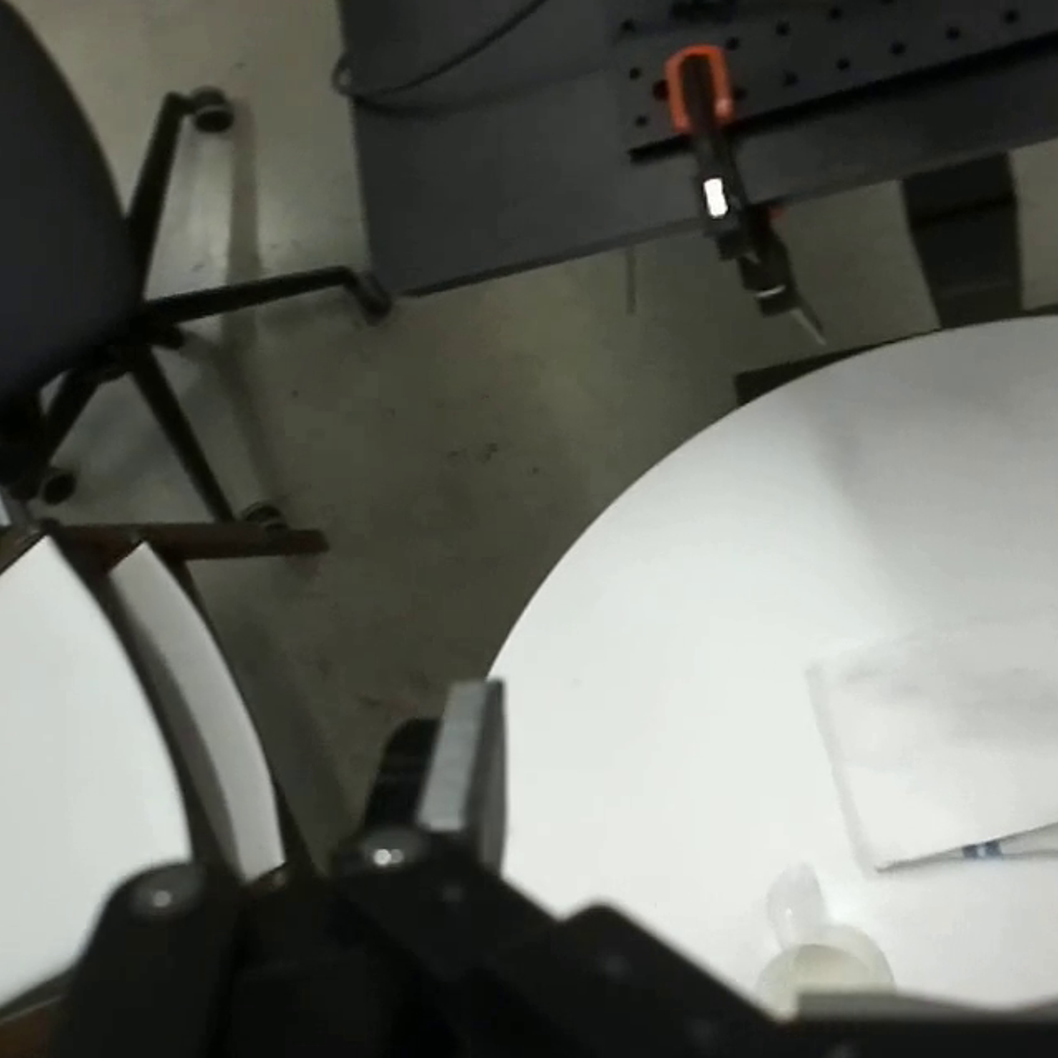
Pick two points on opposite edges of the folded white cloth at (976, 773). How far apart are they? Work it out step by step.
Actual size: about 15.6 cm
Edges: (956, 631), (988, 856)
Size in pixels = sqrt((988 - 956)^2 + (856 - 631)^2) = 227 px
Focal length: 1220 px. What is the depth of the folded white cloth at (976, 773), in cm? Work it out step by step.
Depth = focal length * actual size / size in pixels = 1220 * 15.6 / 227 = 83.8 cm
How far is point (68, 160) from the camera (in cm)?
171.3
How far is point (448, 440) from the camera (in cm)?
220.5
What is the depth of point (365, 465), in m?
2.268
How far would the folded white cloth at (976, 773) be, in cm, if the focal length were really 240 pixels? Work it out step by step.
Depth = focal length * actual size / size in pixels = 240 * 15.6 / 227 = 16.5 cm
